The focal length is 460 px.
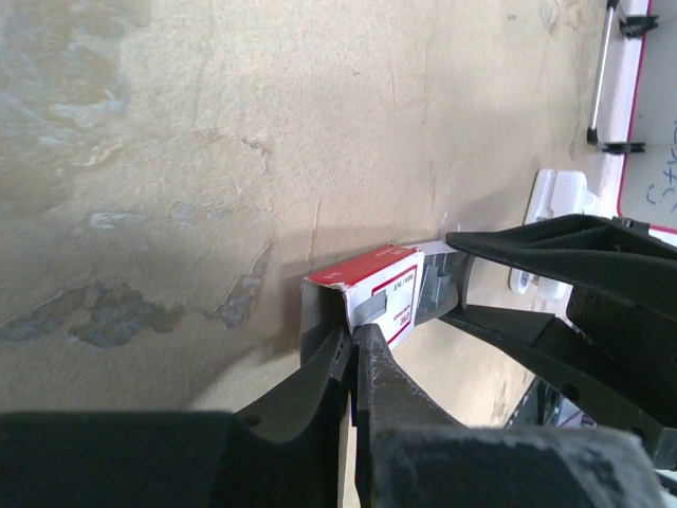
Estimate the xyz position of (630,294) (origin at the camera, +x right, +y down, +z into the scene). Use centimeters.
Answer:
(11.6, 1.6, 16.9)

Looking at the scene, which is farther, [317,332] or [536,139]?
[536,139]

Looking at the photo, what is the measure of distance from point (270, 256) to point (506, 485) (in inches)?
4.93

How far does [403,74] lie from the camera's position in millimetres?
189

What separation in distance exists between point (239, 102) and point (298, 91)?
0.024m

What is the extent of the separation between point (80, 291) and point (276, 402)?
0.055 meters

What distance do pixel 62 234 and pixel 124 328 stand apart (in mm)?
27

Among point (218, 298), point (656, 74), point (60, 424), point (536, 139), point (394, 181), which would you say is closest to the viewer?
point (60, 424)

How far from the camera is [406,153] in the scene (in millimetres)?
202

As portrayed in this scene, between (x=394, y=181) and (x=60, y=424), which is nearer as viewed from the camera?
(x=60, y=424)

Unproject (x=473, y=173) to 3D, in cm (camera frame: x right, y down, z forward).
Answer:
(8.0, -4.8, 26.2)

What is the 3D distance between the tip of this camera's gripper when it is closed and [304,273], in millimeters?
31

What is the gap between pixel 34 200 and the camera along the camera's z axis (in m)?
0.097

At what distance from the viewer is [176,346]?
12.8 centimetres

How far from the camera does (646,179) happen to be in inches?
21.75

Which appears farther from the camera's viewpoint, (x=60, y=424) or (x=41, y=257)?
(x=41, y=257)

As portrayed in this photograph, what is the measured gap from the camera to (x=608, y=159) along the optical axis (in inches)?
24.56

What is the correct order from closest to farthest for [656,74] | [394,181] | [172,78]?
[172,78] < [394,181] < [656,74]

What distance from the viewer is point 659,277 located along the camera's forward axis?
6.32 inches

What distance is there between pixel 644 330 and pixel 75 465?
8.53 inches

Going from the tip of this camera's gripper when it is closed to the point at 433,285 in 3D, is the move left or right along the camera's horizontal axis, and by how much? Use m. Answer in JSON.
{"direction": "right", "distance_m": 0.037}

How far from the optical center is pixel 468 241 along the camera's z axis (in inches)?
8.69

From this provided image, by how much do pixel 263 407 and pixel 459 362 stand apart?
0.242m

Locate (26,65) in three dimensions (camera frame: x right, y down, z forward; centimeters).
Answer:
(-5.9, -3.6, 9.2)

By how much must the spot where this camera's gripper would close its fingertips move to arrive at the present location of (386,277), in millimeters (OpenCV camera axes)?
(10, -18, 14)

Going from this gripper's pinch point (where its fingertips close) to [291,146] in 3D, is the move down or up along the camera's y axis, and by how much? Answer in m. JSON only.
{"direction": "up", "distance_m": 0.061}

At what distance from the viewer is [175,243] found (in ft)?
0.402
